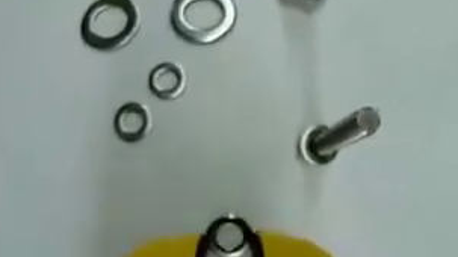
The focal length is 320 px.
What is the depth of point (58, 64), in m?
0.166
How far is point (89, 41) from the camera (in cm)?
16.9
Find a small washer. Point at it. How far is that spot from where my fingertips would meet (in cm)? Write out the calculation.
Where the fingertips would meet: at (227, 239), depth ≈ 12.5 cm
Small washer: at (201, 35), depth ≈ 17.0 cm
Ahead = object depth - fingertip depth = 17.0 - 12.5 = 4.5 cm
Right of the fingertips ≈ -1.3 cm
Down from the fingertips ≈ -9.3 cm
Distance = √(ahead² + right² + down²) = √(4.5² + (-1.3)² + (-9.3)²) = 10.4 cm
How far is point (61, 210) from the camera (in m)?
0.142
